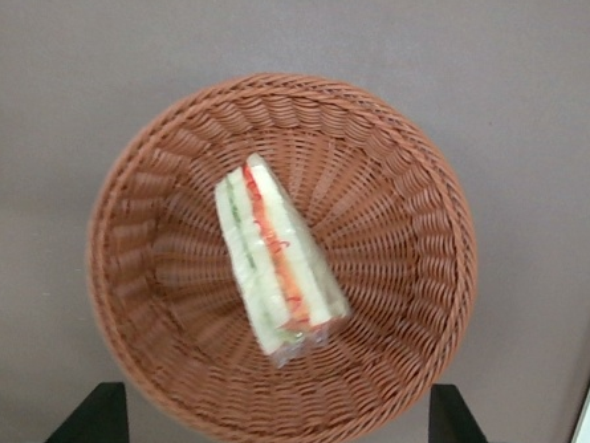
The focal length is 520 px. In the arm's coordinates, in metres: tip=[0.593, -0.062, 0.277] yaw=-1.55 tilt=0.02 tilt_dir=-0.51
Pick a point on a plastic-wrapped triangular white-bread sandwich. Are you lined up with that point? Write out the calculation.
Plastic-wrapped triangular white-bread sandwich: pixel (292, 293)
Going straight down, the gripper lands at: (297, 270)
Offset right in the picture ≈ -0.003 m
Offset up in the picture ≈ -0.014 m
Picture right, in the arm's axes = (cos(yaw), sin(yaw)) = (cos(-1.55), sin(-1.55)) = (0.021, -1.000)
Picture up, in the arm's axes = (-sin(yaw), cos(yaw)) = (1.000, 0.021)
Move = offset right × picture right + offset up × picture up = -0.003 × (0.021, -1.000) + (-0.014) × (1.000, 0.021) = (-0.014, 0.003) m
Goal = tip + move = (0.593, -0.062) + (-0.014, 0.003) = (0.579, -0.059) m
Distance to move = √((-0.014)² + 0.003²) = 0.014 m
Lined up (within 0.02 m)? 0.014 < 0.02, so yes
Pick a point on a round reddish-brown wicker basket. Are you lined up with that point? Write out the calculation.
Round reddish-brown wicker basket: pixel (377, 194)
Going straight down, the gripper lands at: (297, 270)
Offset right in the picture ≈ 0.063 m
Offset up in the picture ≈ 0.040 m
Picture right, in the arm's axes = (cos(yaw), sin(yaw)) = (cos(-1.55), sin(-1.55)) = (0.021, -1.000)
Picture up, in the arm's axes = (-sin(yaw), cos(yaw)) = (1.000, 0.021)
Move = offset right × picture right + offset up × picture up = 0.063 × (0.021, -1.000) + 0.040 × (1.000, 0.021) = (0.041, -0.062) m
Goal = tip + move = (0.593, -0.062) + (0.041, -0.062) = (0.634, -0.124) m
Distance to move = √(0.041² + (-0.062)²) = 0.074 m
Lined up (within 0.02 m)? 0.074 ≥ 0.02, so no
